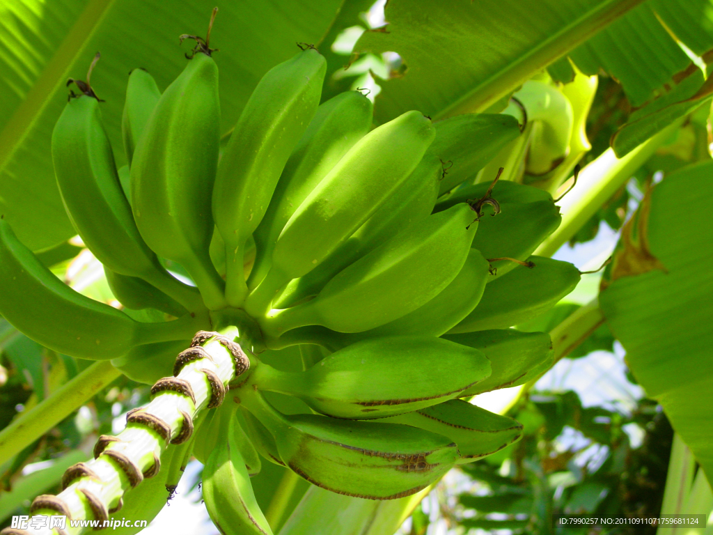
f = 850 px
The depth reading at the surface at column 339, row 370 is 17 in.
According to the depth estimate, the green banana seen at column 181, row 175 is 18 in from the camera.
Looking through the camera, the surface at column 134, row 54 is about 25 in away.
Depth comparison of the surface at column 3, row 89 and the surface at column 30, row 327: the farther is the surface at column 3, row 89.
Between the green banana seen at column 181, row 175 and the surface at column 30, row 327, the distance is 5 in.
